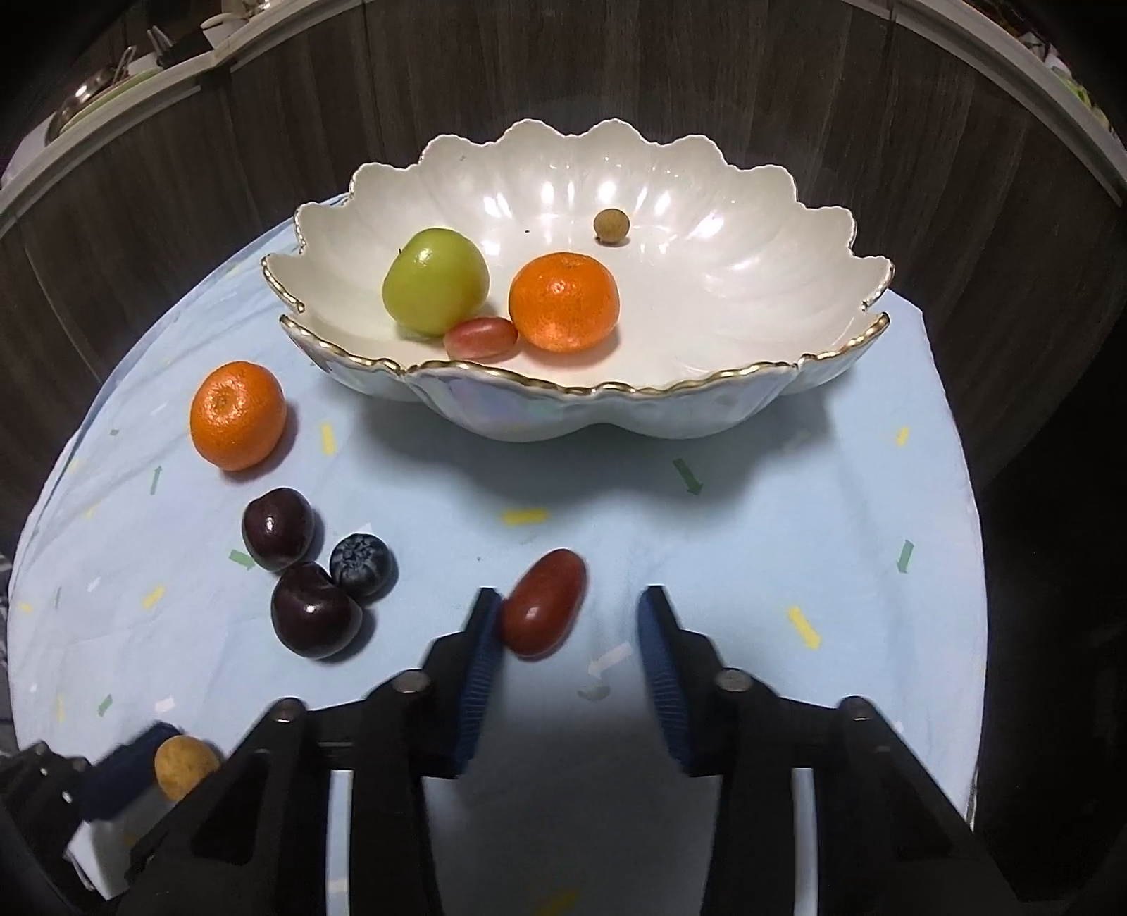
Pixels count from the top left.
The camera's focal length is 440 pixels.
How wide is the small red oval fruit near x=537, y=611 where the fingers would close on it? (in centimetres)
1.8

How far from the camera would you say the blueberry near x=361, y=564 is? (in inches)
4.7

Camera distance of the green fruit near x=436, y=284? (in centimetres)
15.5

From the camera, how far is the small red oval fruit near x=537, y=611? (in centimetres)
11.2

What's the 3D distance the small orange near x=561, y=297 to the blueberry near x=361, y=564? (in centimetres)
11.7

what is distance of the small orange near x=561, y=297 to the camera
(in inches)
6.0

